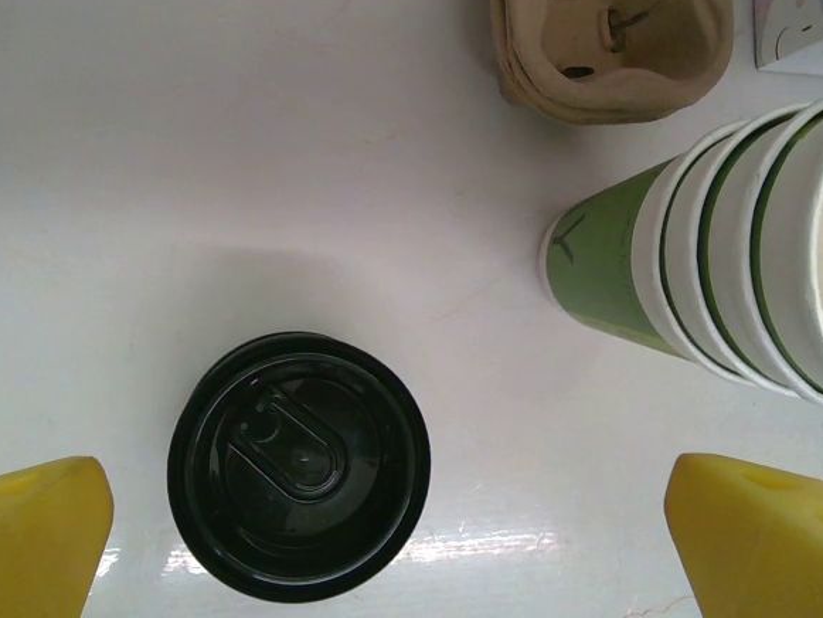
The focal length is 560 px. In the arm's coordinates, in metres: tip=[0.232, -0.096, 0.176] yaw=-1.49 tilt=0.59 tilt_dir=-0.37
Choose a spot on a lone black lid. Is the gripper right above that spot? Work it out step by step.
Lone black lid: pixel (299, 465)
Spot straight below the gripper: (299, 394)
Error right in the image ≈ 0.001 m
Error up in the image ≈ -0.027 m
Image right, in the arm's axes = (cos(yaw), sin(yaw)) = (cos(-1.49), sin(-1.49)) = (0.081, -0.997)
Image up, in the arm's axes = (-sin(yaw), cos(yaw)) = (0.997, 0.081)
Move = error right * image right + error up * image up = 0.001 * (0.081, -0.997) + (-0.027) * (0.997, 0.081) = (-0.027, -0.003) m
Target = tip + move = (0.232, -0.096) + (-0.027, -0.003) = (0.205, -0.099) m
Length of the move = sqrt((-0.027)^2 + (-0.003)^2) = 0.027 m
Lined up (within 0.02 m)? 0.027 >= 0.02, so no
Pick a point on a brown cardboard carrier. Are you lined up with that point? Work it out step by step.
Brown cardboard carrier: pixel (611, 21)
Spot straight below the gripper: (299, 394)
Error right in the image ≈ 0.157 m
Error up in the image ≈ 0.173 m
Image right, in the arm's axes = (cos(yaw), sin(yaw)) = (cos(-1.49), sin(-1.49)) = (0.081, -0.997)
Image up, in the arm's axes = (-sin(yaw), cos(yaw)) = (0.997, 0.081)
Move = error right * image right + error up * image up = 0.157 * (0.081, -0.997) + 0.173 * (0.997, 0.081) = (0.185, -0.143) m
Target = tip + move = (0.232, -0.096) + (0.185, -0.143) = (0.417, -0.239) m
Length of the move = sqrt(0.185^2 + (-0.143)^2) = 0.234 m
Lined up (within 0.02 m)? 0.234 >= 0.02, so no
